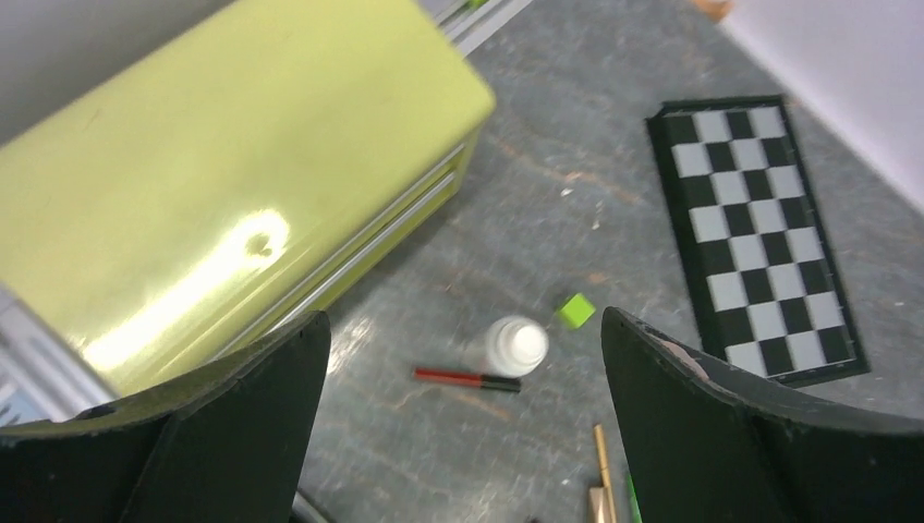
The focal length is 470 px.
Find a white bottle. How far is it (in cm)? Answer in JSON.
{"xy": [505, 353], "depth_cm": 31.0}
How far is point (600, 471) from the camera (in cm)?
44.5
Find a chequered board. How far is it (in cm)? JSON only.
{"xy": [775, 321], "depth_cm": 47.0}
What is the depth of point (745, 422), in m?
0.072
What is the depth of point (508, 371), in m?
0.324
